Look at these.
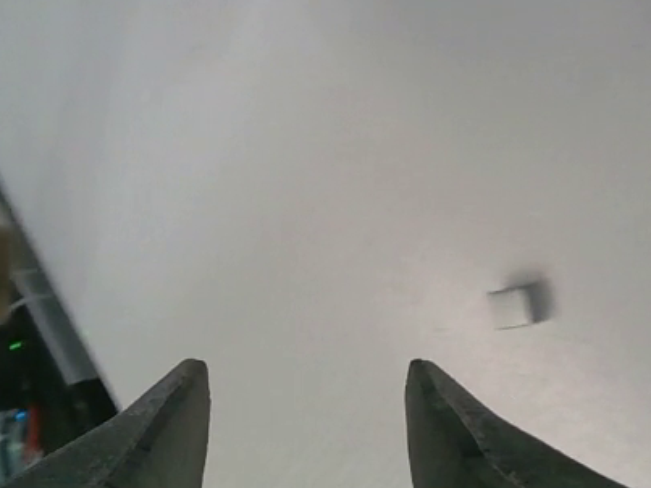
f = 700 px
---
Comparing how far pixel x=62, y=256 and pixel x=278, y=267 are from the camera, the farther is pixel x=62, y=256.
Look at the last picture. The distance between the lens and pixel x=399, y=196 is 0.260 meters.
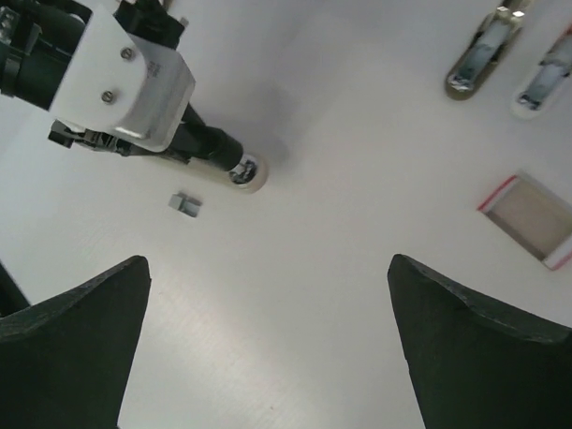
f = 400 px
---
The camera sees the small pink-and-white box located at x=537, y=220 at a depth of 0.306 meters.
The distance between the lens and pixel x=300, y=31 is 0.384 meters.
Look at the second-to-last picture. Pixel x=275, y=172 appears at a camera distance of 0.309 meters.
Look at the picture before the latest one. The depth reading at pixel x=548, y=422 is 0.222 meters.
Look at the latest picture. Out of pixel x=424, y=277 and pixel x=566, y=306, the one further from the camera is pixel x=566, y=306.
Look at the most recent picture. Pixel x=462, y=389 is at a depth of 0.094 meters.
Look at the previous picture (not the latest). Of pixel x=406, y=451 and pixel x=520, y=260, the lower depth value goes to pixel x=520, y=260.
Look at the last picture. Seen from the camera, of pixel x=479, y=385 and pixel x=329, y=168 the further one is pixel x=329, y=168.
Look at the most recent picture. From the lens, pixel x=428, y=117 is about 0.341 meters away.
